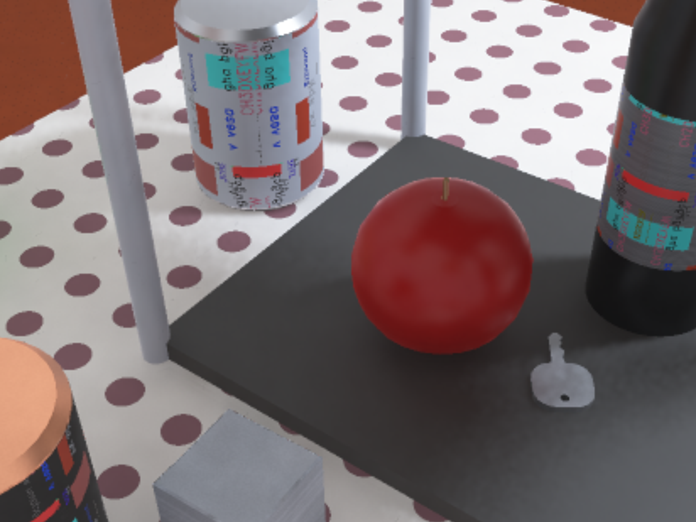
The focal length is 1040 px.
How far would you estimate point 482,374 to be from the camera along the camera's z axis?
0.467m

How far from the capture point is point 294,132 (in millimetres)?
553

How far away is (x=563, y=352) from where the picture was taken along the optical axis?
473mm

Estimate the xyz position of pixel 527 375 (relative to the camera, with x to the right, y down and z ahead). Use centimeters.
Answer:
(8.1, 5.2, 46.6)

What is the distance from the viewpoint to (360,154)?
623mm

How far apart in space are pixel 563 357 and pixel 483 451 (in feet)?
0.227

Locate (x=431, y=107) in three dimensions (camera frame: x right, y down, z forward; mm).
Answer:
(53, -97, 662)

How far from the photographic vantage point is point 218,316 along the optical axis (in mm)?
499

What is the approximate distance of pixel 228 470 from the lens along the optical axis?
0.383 m

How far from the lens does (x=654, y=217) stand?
444 mm

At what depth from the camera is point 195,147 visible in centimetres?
57.3

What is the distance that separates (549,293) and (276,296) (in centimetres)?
13.4

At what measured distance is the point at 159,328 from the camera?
0.477 m

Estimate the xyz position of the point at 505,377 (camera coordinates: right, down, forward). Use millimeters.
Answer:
(71, 52, 465)
